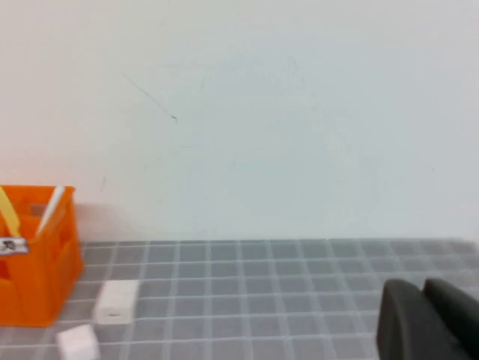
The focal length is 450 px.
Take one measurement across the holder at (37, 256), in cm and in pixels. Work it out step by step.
True size ≈ 19.1 cm
Edges: (41, 186), (41, 326)
Apparent size = 326 - 186 = 140 px
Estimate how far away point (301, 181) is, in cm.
68.3
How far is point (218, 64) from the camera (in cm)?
60.2
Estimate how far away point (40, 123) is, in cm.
62.6
